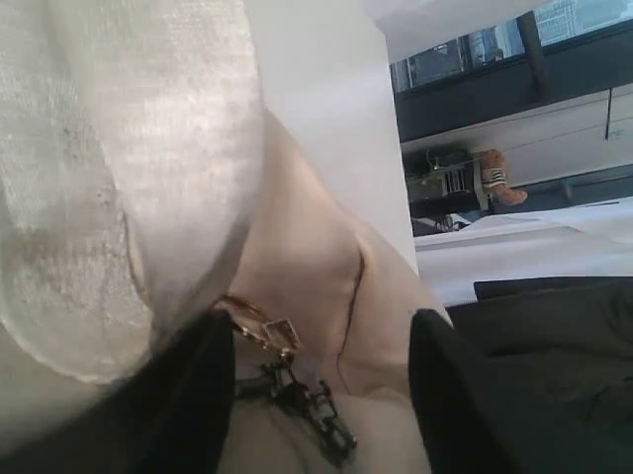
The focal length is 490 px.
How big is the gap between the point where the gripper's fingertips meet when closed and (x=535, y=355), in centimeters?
64.5

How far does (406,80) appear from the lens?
198.9cm

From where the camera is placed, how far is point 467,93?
1.896 m

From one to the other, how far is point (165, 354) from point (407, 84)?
79.47 inches

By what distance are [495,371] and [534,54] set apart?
1975 mm

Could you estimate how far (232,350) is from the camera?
11.7cm

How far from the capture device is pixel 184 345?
96 mm

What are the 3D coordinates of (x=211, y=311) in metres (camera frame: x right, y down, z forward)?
(-0.024, 0.022, 0.114)

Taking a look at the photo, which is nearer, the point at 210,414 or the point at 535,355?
the point at 210,414

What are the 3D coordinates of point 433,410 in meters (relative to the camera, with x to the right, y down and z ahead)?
(0.024, 0.040, 0.101)

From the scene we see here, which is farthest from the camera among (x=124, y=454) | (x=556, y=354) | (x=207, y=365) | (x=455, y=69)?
(x=455, y=69)

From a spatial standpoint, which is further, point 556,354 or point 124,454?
point 556,354

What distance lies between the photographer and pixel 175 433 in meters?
0.077

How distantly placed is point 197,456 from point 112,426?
26 millimetres

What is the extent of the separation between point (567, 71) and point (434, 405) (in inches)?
81.09

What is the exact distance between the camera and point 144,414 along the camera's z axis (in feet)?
0.243

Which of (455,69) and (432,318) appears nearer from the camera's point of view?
(432,318)

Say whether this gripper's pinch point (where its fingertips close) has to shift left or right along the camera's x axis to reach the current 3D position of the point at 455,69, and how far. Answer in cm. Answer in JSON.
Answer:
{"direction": "right", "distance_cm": 55.1}

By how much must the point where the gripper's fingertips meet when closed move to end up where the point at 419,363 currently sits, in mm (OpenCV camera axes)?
(22, 1, -11)

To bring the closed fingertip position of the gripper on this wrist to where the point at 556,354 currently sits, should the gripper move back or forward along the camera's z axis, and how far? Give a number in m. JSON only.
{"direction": "forward", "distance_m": 0.546}

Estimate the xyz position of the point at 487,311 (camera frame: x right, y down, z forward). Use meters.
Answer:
(0.255, 0.143, 0.724)

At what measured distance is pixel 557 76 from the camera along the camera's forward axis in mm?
1858

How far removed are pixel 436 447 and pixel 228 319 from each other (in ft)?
0.169

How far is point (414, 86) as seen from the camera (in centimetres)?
197.5

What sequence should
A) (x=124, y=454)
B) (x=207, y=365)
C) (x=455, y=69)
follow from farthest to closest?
(x=455, y=69) > (x=207, y=365) > (x=124, y=454)

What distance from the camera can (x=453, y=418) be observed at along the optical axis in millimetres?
89
